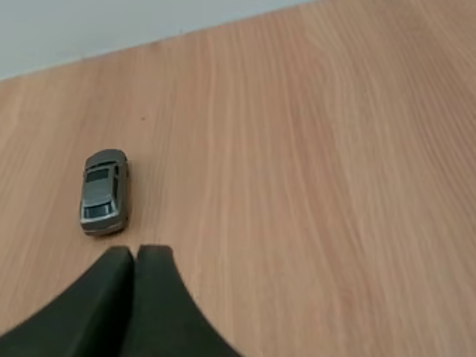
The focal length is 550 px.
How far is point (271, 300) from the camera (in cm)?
25.0
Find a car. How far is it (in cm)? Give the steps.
Location: (106, 174)
Opposite edges: (82, 192), (128, 192)
Span in pixels = 128 − 82 = 46 px
Actual span ≈ 2.7 cm
Depth = focal length × actual span ÷ span in pixels = 550 × 2.7 ÷ 46 = 32.3 cm
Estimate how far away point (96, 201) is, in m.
0.310
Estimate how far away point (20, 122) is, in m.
0.450
